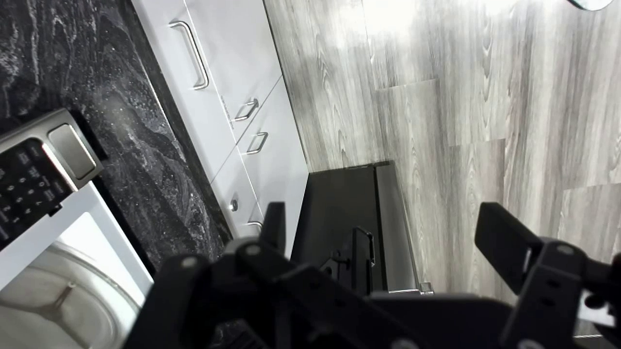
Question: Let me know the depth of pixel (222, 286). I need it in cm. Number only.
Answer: 11.1

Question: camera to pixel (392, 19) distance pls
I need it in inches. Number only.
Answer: 47.0

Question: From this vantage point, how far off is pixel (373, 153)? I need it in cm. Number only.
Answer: 144.6

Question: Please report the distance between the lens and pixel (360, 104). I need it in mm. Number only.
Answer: 1346

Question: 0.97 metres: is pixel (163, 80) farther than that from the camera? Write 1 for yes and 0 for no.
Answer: 0

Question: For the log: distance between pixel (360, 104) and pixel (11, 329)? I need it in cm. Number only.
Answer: 115.0

